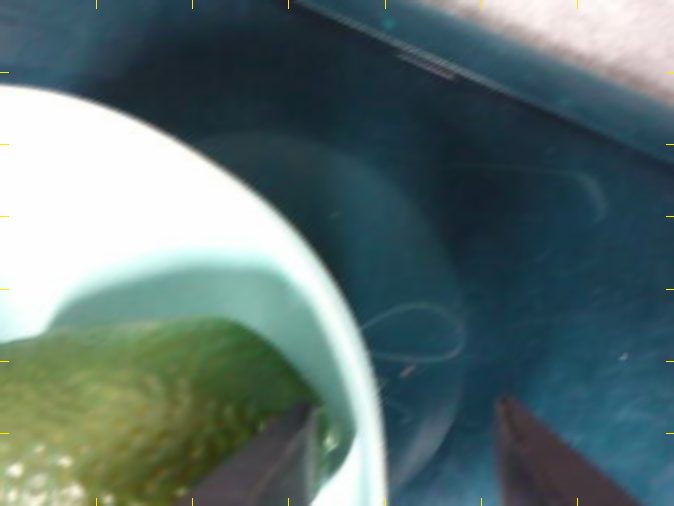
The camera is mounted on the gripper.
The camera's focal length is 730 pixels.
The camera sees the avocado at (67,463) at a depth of 4.8 inches.
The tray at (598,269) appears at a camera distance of 5.7 inches.
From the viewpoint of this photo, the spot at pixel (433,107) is 5.9 inches away.
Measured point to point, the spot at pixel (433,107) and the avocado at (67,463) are 3.7 inches apart.
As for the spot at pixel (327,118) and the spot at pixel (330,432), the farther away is the spot at pixel (327,118).
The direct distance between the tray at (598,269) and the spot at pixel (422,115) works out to 1.9 inches.
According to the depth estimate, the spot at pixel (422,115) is 6.0 inches from the camera.
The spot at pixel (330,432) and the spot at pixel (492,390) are 1.5 inches apart.
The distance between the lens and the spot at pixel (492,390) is 6.0 inches.
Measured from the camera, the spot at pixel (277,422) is 4.4 inches away.
